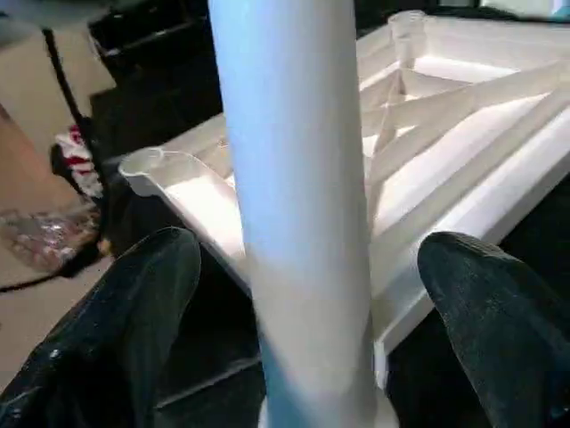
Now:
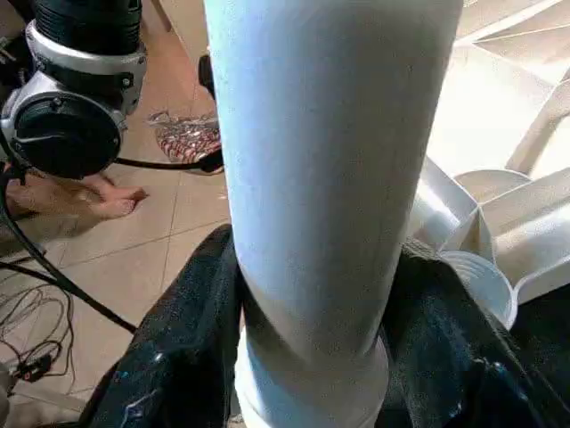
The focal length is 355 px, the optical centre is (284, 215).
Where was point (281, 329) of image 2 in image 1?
out of view
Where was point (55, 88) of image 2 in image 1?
out of view
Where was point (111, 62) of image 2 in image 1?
out of view
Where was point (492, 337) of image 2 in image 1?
on the gripper
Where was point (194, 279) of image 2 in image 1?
on the gripper
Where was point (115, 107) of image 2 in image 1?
out of view
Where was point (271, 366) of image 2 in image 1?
out of view
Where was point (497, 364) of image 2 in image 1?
on the gripper
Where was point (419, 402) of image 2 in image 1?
on the gripper
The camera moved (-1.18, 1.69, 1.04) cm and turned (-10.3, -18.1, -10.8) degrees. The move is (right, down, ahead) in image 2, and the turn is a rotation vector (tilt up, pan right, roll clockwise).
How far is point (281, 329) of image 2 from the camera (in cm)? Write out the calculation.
Match in image 1: out of view, so can't triangulate
Estimated depth ≈ 8.5 cm
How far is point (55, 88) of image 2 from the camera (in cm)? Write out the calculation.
Match in image 1: out of view, so can't triangulate
Estimated depth ≈ 23.6 cm
